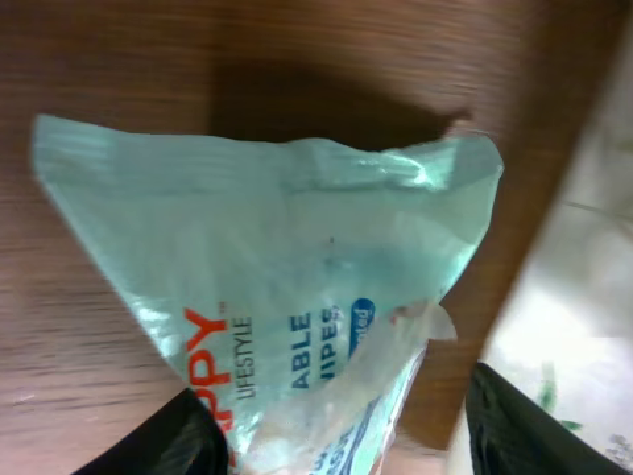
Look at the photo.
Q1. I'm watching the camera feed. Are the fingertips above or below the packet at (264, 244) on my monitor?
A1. Below.

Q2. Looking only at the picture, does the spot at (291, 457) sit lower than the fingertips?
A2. Yes.

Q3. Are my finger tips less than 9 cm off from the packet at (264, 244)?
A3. Yes.

